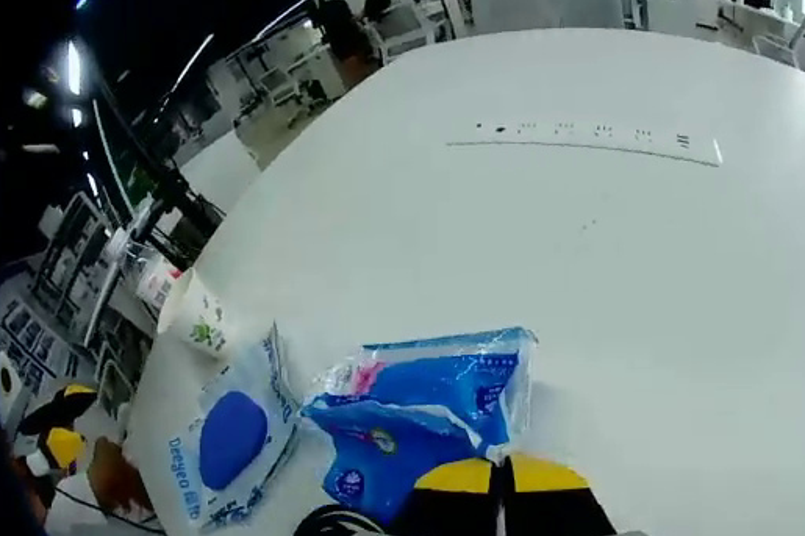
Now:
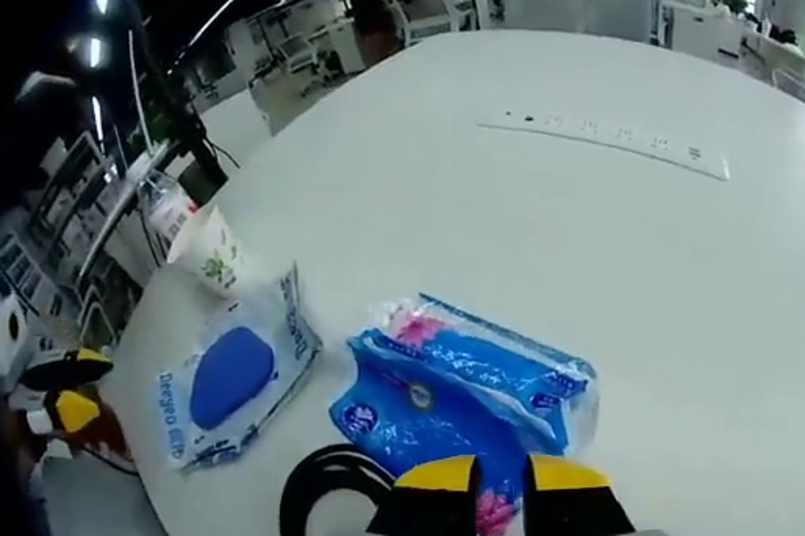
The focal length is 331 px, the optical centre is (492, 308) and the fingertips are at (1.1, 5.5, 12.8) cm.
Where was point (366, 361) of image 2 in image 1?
[330, 426]
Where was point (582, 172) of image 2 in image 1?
[560, 182]
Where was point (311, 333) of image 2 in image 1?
[292, 398]
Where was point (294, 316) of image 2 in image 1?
[277, 380]
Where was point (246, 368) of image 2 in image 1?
[242, 431]
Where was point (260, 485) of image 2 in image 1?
out of view
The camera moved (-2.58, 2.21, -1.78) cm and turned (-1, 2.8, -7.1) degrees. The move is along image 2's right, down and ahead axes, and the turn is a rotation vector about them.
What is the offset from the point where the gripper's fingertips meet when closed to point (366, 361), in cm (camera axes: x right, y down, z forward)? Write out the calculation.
In image 1: (330, 426)
Lens distortion: too large to triangulate
Depth ≈ 17.5 cm
Right of the camera ≈ -7.1 cm
Down from the camera ≈ 3.0 cm
Offset = (right, down, depth) - fingertips = (-7.1, 3.0, 17.5) - (1.1, 5.5, 12.8) = (-8.2, -2.5, 4.7) cm
Would the fingertips close on that exact spot? no
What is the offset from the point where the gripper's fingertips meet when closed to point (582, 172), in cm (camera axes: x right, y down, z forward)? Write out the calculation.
In image 1: (560, 182)
Lens distortion: too large to triangulate
Depth ≈ 28.2 cm
Right of the camera ≈ 8.4 cm
Down from the camera ≈ -12.7 cm
Offset = (right, down, depth) - fingertips = (8.4, -12.7, 28.2) - (1.1, 5.5, 12.8) = (7.3, -18.2, 15.4) cm
Would the fingertips close on that exact spot? no
